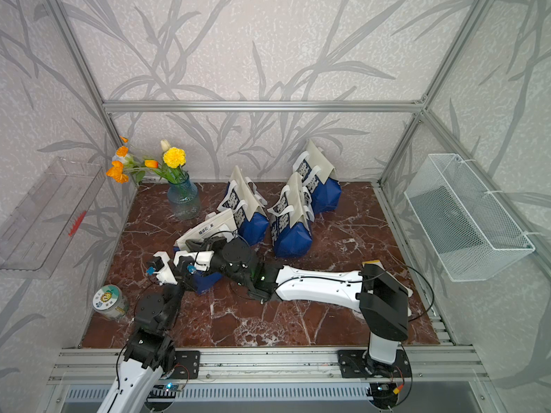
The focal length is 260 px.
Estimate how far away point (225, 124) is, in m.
1.049
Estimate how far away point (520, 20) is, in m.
0.647
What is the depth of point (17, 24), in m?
0.635
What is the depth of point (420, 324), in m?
0.825
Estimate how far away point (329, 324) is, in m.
0.828
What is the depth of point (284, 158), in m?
1.186
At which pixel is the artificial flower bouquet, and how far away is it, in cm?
(124, 163), 93.2 cm
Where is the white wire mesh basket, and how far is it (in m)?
(482, 245), 0.609 m
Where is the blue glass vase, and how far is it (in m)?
(183, 200), 1.010 m
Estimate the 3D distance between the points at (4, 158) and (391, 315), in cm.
88.9
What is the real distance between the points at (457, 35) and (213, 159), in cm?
94.9
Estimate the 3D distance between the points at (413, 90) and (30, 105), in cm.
121.0
